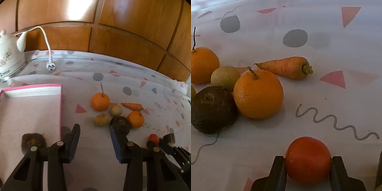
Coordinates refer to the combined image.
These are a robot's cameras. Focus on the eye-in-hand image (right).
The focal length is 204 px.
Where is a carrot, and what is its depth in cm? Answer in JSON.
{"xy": [287, 67], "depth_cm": 18.0}
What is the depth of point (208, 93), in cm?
15.3
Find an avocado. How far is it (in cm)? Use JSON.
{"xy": [212, 109], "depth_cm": 14.2}
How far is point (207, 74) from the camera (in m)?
0.18
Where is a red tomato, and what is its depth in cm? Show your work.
Position in the image: (308, 163)
Opposite edges: (308, 136), (308, 185)
Span in pixels = 185 − 136 = 49 px
Real span ≈ 2.9 cm
Depth = focal length × real span / span in pixels = 204 × 2.9 / 49 = 12.1 cm
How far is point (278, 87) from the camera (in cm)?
15.0
